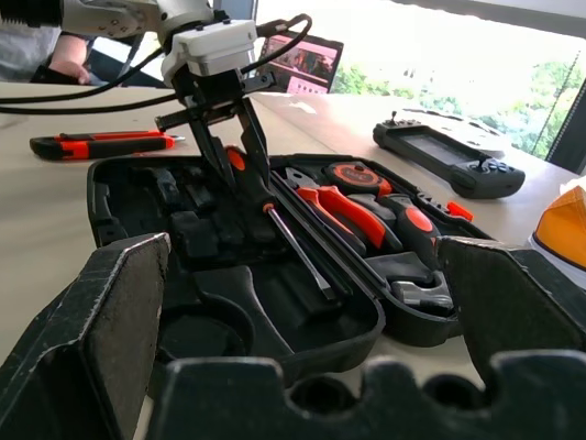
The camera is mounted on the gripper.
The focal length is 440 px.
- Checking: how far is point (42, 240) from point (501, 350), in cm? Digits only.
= 30.9
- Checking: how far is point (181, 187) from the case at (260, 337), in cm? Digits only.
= 17.1
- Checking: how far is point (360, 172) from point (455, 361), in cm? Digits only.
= 24.0
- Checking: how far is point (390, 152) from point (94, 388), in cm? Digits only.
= 59.7
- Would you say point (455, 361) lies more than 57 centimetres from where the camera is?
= No
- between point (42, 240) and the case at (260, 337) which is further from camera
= point (42, 240)
